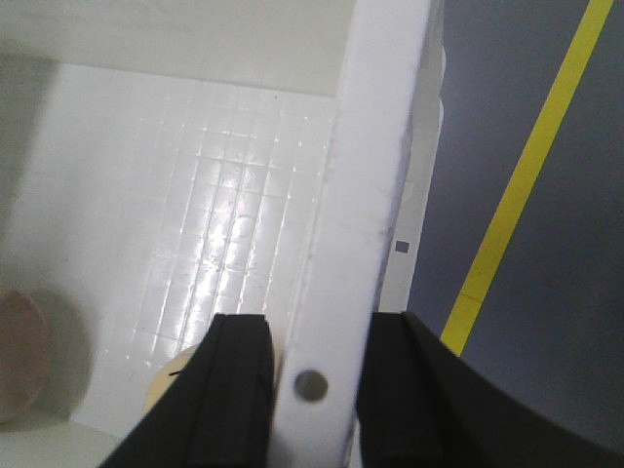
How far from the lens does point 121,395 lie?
0.349m

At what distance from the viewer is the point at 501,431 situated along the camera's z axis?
70 millimetres

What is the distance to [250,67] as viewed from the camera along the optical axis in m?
0.316

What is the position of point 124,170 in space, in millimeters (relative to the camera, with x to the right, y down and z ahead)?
(-144, -37, 373)

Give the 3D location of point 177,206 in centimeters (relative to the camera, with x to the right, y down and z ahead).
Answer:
(-9.9, -0.9, 35.8)

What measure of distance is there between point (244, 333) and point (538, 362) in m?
1.104

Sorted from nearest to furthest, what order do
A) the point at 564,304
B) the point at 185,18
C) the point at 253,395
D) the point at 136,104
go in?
1. the point at 253,395
2. the point at 185,18
3. the point at 136,104
4. the point at 564,304

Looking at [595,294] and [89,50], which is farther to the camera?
[595,294]

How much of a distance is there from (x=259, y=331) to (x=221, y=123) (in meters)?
0.273

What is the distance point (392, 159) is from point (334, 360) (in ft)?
0.128

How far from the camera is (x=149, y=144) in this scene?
37.0cm

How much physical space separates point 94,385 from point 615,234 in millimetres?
1052

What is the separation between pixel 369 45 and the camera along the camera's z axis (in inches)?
3.85

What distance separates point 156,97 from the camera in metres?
0.372

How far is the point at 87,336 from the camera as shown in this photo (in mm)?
360

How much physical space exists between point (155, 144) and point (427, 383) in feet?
1.065

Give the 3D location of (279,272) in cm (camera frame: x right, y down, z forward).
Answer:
(-2.2, 3.8, 33.4)

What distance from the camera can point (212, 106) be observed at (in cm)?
35.9

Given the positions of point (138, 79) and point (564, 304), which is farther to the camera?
point (564, 304)

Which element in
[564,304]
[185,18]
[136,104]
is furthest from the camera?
[564,304]

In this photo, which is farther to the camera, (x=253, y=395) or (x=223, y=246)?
(x=223, y=246)

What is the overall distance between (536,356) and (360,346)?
1111 mm

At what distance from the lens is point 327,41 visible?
0.257m
